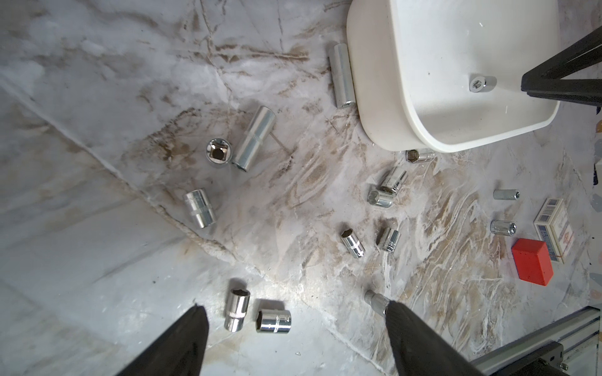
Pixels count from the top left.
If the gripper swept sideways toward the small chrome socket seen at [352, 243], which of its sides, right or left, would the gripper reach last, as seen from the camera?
Right.
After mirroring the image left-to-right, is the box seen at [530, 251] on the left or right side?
Left.
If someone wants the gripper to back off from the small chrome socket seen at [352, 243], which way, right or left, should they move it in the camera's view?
Left.
